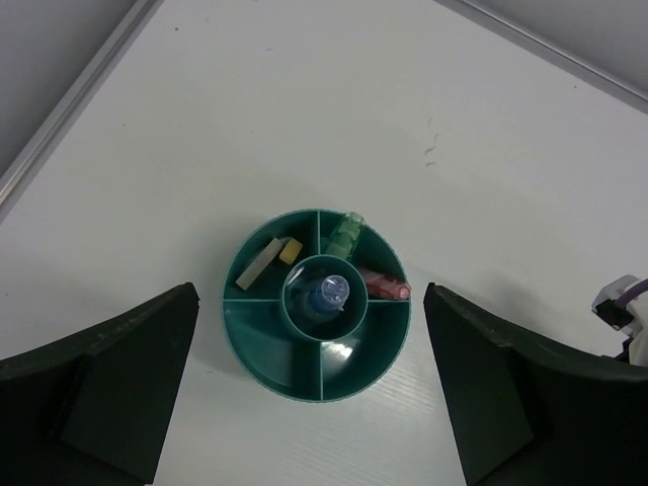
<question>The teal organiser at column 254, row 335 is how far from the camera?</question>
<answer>37.8 cm</answer>
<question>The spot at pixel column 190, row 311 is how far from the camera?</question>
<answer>14.3 cm</answer>
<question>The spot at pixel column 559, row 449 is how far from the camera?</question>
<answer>6.6 cm</answer>
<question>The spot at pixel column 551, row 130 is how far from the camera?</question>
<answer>52.7 cm</answer>
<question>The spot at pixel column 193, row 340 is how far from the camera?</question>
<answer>37.1 cm</answer>
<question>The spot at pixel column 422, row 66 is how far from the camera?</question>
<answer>51.2 cm</answer>
